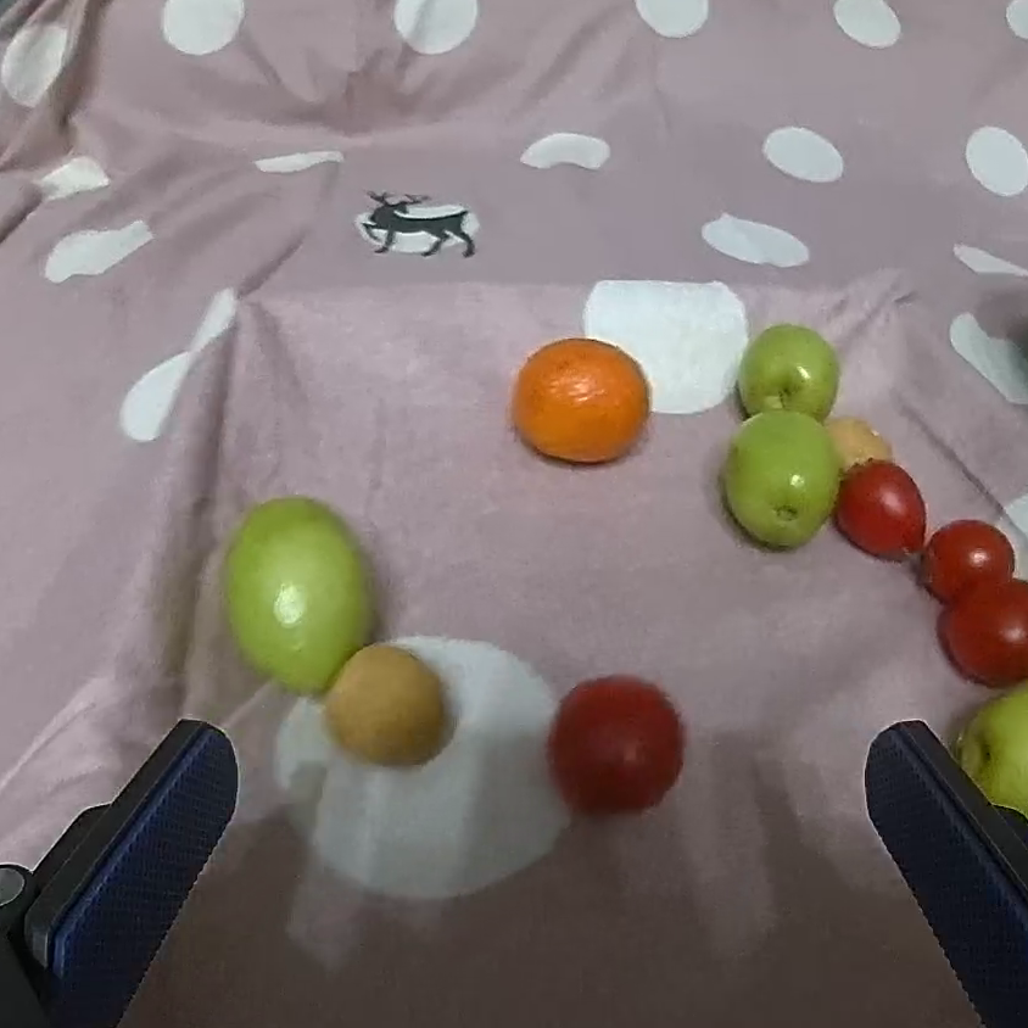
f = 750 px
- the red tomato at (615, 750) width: 1 in
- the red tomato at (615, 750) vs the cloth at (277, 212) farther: the cloth
